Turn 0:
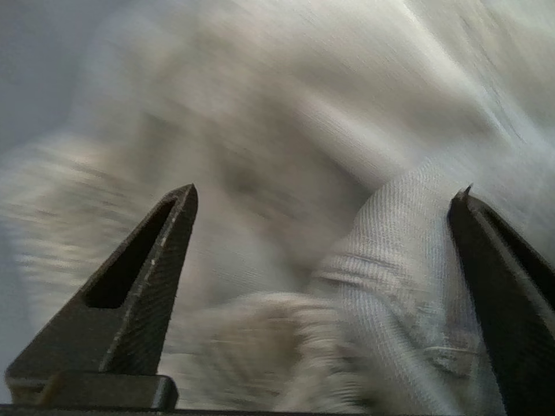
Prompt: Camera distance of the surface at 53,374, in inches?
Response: 2.5

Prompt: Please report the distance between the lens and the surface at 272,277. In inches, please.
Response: 5.7

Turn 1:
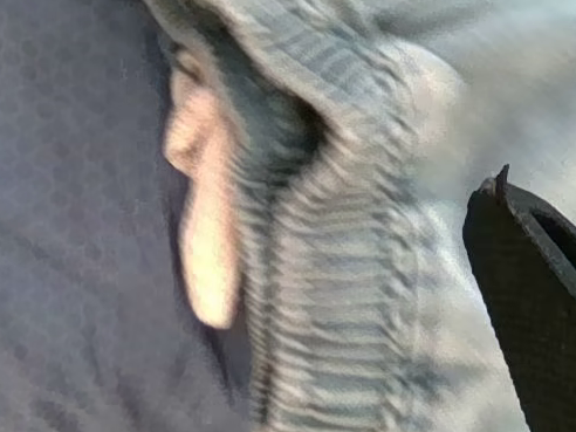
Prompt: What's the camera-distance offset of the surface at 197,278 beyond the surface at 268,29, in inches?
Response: 1.6

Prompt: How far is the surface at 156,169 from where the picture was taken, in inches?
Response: 10.5

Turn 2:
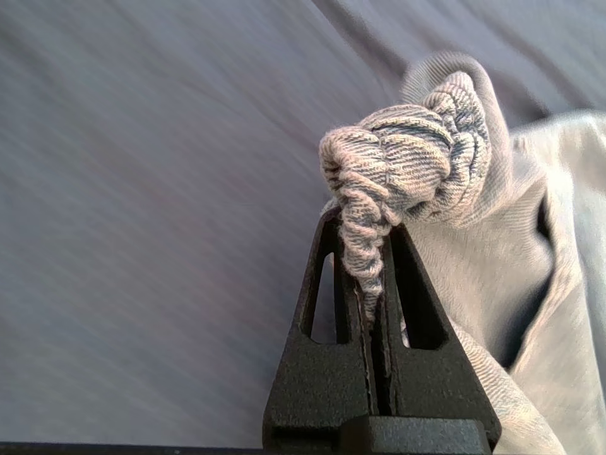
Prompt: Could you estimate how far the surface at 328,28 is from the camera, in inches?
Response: 9.7

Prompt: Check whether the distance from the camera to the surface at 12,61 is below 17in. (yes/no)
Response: Yes

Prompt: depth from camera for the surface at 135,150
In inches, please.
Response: 8.3

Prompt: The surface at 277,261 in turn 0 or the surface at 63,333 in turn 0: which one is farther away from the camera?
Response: surface at 277,261 in turn 0

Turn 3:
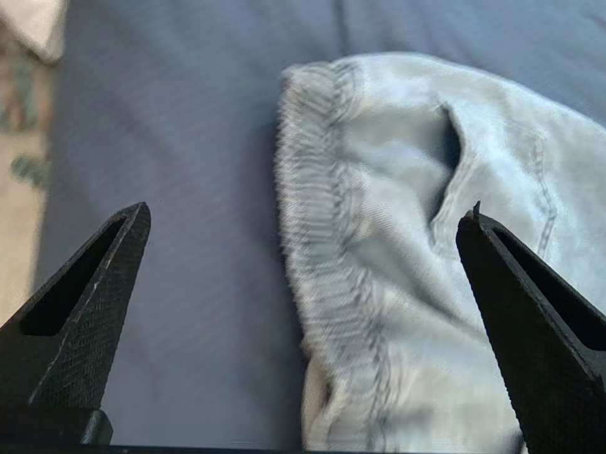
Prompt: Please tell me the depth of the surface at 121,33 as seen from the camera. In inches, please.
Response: 9.6

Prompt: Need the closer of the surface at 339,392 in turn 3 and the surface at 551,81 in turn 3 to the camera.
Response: surface at 339,392 in turn 3

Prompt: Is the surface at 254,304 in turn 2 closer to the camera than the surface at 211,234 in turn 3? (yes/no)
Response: Yes

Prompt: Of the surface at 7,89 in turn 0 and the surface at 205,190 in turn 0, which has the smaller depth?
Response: surface at 205,190 in turn 0

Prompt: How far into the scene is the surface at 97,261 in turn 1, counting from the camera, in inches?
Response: 10.4

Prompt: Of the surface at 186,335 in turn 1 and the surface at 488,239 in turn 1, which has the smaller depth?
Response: surface at 488,239 in turn 1

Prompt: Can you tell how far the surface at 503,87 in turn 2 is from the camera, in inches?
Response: 12.5

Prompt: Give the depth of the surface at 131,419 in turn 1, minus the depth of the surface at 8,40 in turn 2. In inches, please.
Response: 3.9

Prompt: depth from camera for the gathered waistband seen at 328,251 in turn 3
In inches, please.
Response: 9.8

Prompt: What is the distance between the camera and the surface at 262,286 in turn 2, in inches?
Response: 8.4

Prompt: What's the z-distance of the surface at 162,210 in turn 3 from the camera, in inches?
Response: 9.5

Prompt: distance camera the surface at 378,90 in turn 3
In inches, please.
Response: 10.9

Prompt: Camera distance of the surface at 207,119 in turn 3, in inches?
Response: 10.2

